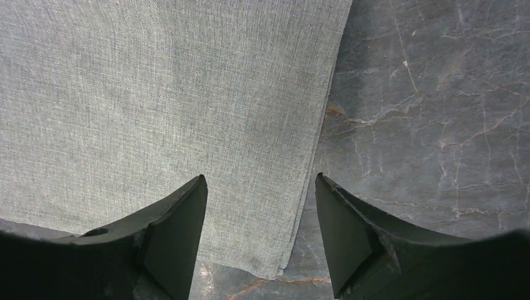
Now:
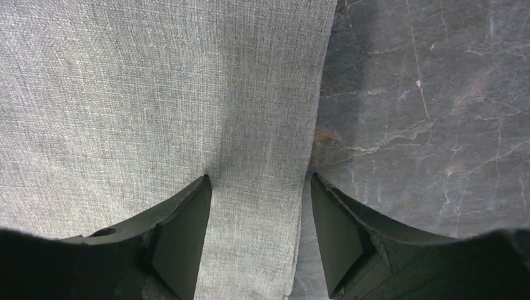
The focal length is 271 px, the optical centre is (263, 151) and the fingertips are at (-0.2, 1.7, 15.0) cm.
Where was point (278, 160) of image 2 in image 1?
[291, 130]
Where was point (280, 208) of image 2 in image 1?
[289, 175]
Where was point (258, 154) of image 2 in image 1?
[276, 122]
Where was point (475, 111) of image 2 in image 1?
[458, 87]
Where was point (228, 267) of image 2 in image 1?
[235, 230]
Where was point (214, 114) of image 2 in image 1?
[247, 85]
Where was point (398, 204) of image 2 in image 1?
[399, 175]
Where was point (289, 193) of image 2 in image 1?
[297, 163]
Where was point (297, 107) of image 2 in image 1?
[311, 89]
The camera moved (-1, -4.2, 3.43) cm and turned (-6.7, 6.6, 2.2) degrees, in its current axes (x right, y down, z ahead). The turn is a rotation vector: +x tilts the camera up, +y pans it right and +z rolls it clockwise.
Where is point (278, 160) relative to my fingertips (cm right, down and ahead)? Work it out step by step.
Match in image 1: (291, 130)
Lens distortion: small
With the camera's turn undone = (291, 130) rotated by (6.7, -6.6, -2.2) degrees = (258, 97)
Disparity in y = 97 - 160 = -63 px
Pixels from centre = 97 - 151 = -54 px
Depth = (focal length × move down - pixels from centre × move ahead) / disparity = (271 × (-4.2) - (-54) × 3.43) / (-63) = (-1138.2 - (-185.22)) / (-63) = -952.98 / (-63) = 15.1 cm
Right of the camera = (x - centre x) × depth / focal length = (278 - 263) × 15.1 / 271 = 0.8 cm
Down from the camera = (y - centre y) × depth / focal length = (160 - 151) × 15.1 / 271 = 0.5 cm
Offset = (right, down, depth) - fingertips = (0.8, 0.5, 15.1) - (-0.2, 1.7, 15.0) = (1.0, -1.2, 0.1) cm
Between the fingers? maybe
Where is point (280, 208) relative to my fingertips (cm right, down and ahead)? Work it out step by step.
Match in image 1: (289, 175)
Lens distortion: small
With the camera's turn undone = (289, 175) rotated by (6.7, -6.6, -2.2) degrees = (258, 143)
Disparity in y = 143 - 208 = -65 px
Pixels from centre = 143 - 151 = -8 px
Depth = (focal length × move down - pixels from centre × move ahead) / disparity = (271 × (-4.2) - (-8) × 3.43) / (-65) = (-1138.2 - (-27.44)) / (-65) = -1110.76 / (-65) = 17.1 cm
Right of the camera = (x - centre x) × depth / focal length = (280 - 263) × 17.1 / 271 = 1.1 cm
Down from the camera = (y - centre y) × depth / focal length = (208 - 151) × 17.1 / 271 = 3.6 cm
Offset = (right, down, depth) - fingertips = (1.1, 3.6, 17.1) - (-0.2, 1.7, 15.0) = (1.3, 1.9, 2.1) cm
Between the fingers? no
